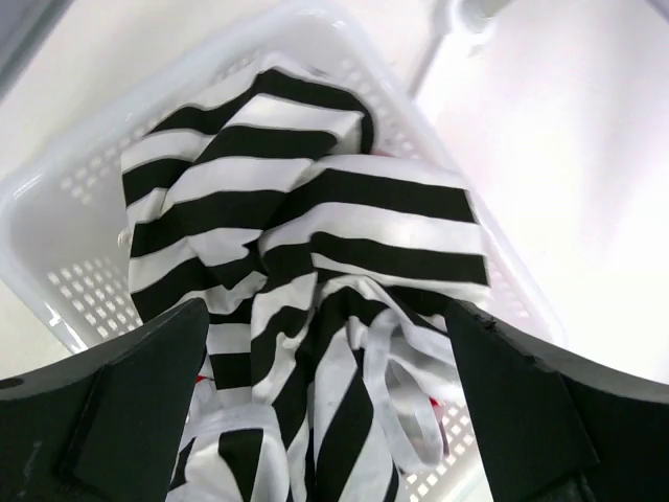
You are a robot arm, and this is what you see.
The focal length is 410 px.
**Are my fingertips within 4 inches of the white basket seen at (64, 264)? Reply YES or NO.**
NO

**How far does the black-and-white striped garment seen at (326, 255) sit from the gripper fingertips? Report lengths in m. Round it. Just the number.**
0.06

